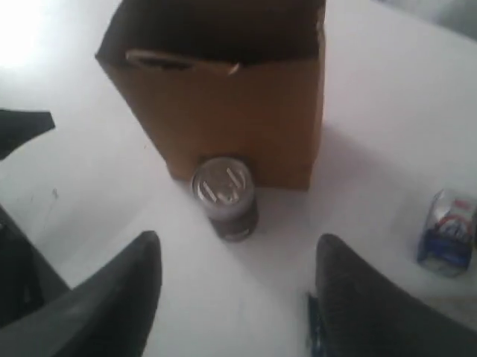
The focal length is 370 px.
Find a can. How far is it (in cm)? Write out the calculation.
Position in the image: (225, 195)
Edge pixels: (205, 212), (252, 182)
Apparent span = sqrt((252 - 205)^2 + (212 - 182)^2) = 56 px
Actual span: about 6.3 cm
Depth = focal length * actual span / apparent span = 370 * 6.3 / 56 = 41.6 cm
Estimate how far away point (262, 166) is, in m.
0.469
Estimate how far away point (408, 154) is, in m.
0.550
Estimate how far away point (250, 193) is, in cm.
41.3
